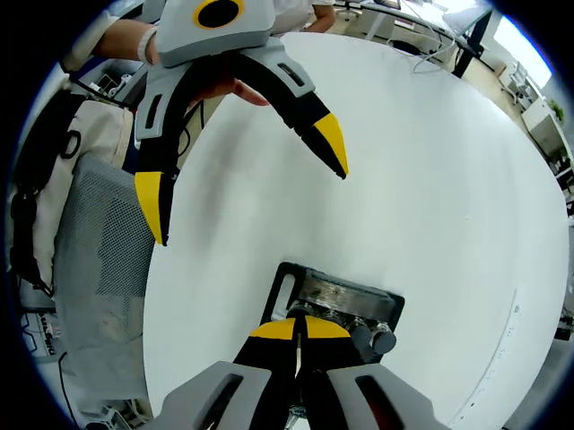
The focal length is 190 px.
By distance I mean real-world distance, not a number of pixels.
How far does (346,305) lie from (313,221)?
9.2cm

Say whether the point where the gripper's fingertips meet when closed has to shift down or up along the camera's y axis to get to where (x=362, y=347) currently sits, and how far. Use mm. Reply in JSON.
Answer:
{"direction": "down", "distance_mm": 27}

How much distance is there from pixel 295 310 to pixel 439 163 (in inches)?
9.78

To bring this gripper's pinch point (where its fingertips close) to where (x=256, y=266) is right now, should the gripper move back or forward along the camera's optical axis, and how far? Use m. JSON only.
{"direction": "forward", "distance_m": 0.069}

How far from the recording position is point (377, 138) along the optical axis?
20.5cm

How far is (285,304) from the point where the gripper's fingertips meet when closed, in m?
0.062

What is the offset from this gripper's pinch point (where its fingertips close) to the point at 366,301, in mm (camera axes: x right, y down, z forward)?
(53, -2, 11)

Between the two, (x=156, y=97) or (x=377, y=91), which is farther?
(x=377, y=91)

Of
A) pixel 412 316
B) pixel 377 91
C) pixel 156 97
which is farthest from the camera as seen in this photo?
pixel 377 91

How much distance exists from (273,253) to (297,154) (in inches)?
4.63

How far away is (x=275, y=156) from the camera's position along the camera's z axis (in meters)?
0.215

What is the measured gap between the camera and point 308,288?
14.3 centimetres

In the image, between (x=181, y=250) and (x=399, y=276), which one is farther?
(x=181, y=250)

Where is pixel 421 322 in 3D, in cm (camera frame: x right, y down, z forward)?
(14.5, 11.0, 16.0)

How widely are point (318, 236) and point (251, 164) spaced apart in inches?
4.62

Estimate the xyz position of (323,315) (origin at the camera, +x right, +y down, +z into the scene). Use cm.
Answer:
(2.2, 6.9, 13.4)

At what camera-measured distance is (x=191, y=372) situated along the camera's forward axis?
0.178 meters

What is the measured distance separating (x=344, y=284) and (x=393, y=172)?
0.141 meters

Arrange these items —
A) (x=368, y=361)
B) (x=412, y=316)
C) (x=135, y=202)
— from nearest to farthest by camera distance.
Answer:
(x=368, y=361), (x=412, y=316), (x=135, y=202)

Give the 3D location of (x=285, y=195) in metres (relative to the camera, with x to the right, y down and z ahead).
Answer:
(-0.010, -0.034, 0.205)

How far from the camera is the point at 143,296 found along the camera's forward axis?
23.6 centimetres

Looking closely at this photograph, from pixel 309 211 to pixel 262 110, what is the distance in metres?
0.167

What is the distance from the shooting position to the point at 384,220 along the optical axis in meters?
0.187

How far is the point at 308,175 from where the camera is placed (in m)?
0.206

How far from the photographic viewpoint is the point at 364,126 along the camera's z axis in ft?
0.689

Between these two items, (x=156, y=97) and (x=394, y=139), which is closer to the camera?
(x=156, y=97)

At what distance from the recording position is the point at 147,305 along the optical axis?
0.668 ft
